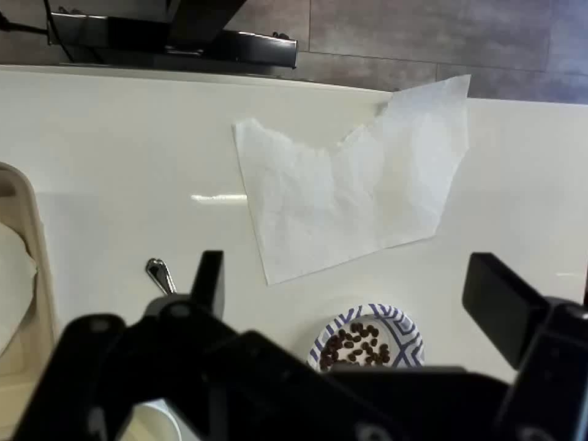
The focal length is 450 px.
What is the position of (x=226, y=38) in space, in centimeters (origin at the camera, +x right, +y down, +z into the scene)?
(-18.1, -48.4, 118.7)

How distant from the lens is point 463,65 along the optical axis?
1554 millimetres

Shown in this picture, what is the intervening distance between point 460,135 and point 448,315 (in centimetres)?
22.4

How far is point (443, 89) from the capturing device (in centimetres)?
53.1

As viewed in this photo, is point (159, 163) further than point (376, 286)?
No

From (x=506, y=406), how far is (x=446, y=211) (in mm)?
505

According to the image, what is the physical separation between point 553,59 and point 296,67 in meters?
0.960

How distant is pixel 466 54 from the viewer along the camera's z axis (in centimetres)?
154.9

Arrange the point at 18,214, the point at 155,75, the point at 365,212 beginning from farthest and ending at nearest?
1. the point at 365,212
2. the point at 155,75
3. the point at 18,214

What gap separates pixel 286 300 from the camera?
1.658ft

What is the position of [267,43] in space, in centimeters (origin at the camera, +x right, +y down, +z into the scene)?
(-7.3, -48.8, 123.4)

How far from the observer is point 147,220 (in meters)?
0.442

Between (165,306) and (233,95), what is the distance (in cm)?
37.2

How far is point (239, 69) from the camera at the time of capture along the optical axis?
1264 millimetres

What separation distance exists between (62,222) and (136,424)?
19.9 centimetres

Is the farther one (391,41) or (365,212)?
(391,41)

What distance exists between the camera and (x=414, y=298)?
0.563 m

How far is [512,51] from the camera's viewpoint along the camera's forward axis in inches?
63.25

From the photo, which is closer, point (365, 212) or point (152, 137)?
point (152, 137)

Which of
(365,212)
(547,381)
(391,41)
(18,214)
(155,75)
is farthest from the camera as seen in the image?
(391,41)

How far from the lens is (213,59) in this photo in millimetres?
1188

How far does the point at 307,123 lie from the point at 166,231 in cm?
18.7

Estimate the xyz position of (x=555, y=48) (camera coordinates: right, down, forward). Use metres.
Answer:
(0.914, -0.605, 1.662)
